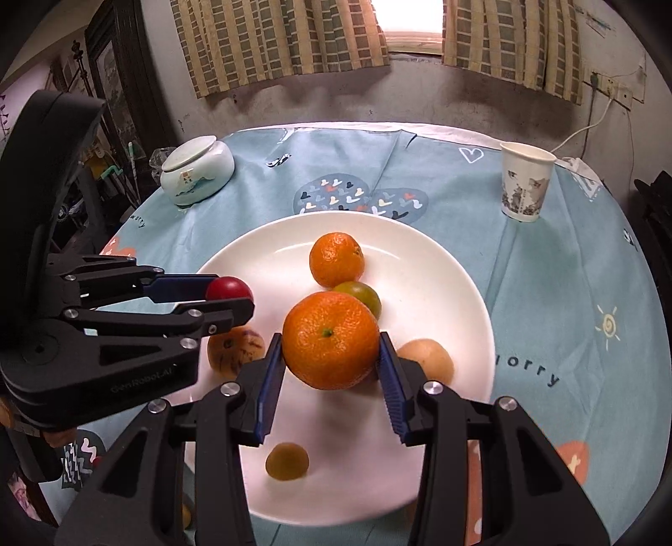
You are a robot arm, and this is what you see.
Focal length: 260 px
point (x=122, y=345) vs point (x=362, y=135), which is further away
point (x=362, y=135)
depth from camera for point (x=432, y=361)
Use inches. Round it. Write numbers in words.
six inches
Along the viewing direction, how far away is point (x=512, y=195) in inches? Round it. Write numbers in words.
nine inches
